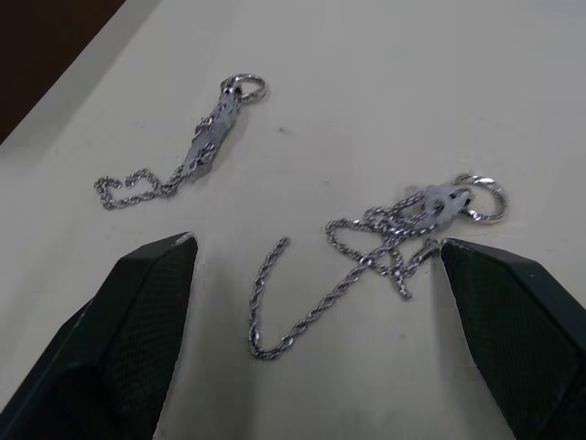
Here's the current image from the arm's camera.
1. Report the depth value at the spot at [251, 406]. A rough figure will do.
8 cm
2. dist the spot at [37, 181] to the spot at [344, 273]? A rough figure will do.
11 cm
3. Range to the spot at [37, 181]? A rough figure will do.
13 cm
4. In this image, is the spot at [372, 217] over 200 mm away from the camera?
No
